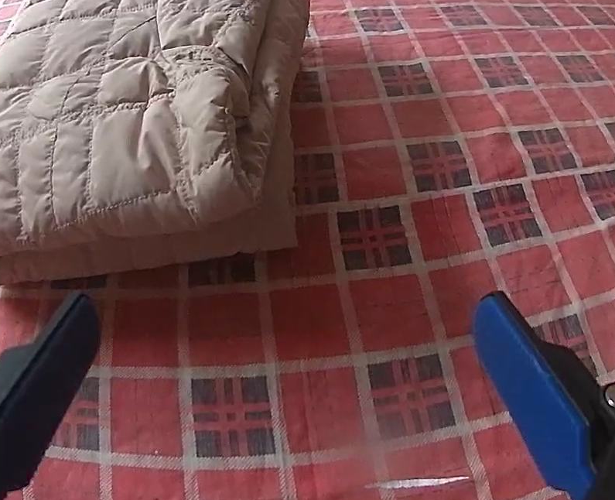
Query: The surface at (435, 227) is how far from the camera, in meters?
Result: Around 0.310 meters.
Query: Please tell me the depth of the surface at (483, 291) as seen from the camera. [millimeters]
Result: Around 284 millimeters.
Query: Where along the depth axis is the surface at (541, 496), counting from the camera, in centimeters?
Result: Around 21.3 centimeters.
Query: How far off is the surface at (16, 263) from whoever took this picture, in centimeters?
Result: Around 26.1 centimeters.
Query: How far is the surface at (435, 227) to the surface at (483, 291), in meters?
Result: Around 0.055 meters.
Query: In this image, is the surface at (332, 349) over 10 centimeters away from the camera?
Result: Yes.
